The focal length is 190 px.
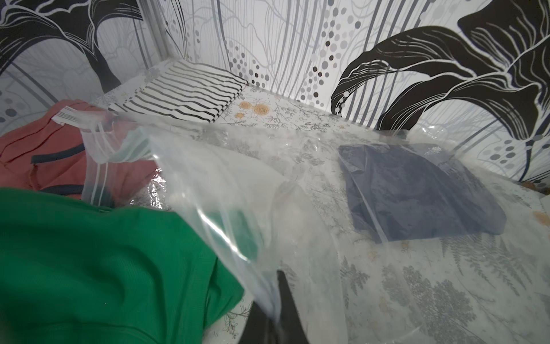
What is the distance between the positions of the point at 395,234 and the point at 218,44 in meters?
0.570

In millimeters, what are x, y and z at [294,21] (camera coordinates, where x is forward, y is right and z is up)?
(410, 48, 298)

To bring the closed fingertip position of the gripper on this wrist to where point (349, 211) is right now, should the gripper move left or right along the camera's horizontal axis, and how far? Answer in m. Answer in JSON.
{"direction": "right", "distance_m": 0.130}

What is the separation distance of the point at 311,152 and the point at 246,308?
10.73 inches

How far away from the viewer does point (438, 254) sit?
11.61 inches

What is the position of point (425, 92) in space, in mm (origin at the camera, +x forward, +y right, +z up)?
(392, 312, 150)

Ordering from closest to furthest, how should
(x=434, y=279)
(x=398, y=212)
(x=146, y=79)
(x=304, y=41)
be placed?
(x=434, y=279)
(x=398, y=212)
(x=304, y=41)
(x=146, y=79)

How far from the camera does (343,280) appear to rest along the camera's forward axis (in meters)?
0.264

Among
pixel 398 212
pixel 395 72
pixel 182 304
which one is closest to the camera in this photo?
pixel 182 304

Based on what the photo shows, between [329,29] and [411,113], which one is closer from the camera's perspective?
[329,29]

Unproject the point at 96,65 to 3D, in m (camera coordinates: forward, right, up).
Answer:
(0.460, -0.421, 0.237)

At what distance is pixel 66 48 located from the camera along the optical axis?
15.89 inches

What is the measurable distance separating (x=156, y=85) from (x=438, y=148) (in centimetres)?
66.9

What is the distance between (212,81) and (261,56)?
5.38 inches

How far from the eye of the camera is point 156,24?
0.534 meters

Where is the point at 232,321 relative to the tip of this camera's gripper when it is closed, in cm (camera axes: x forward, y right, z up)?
(13.3, -4.8, -11.4)

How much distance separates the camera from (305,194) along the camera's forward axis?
1.100ft

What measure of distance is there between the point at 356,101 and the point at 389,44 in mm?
119

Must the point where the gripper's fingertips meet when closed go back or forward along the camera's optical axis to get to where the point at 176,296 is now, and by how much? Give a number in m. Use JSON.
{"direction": "forward", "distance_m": 0.117}

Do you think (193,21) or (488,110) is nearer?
(488,110)

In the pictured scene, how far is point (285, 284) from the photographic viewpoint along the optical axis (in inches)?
3.18

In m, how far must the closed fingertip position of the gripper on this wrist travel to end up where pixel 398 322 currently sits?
0.249

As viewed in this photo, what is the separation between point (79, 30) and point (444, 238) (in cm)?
79.7

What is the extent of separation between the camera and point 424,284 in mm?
269

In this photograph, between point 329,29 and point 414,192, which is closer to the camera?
point 414,192

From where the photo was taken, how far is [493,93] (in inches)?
13.77

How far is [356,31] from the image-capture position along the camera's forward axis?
0.377 meters
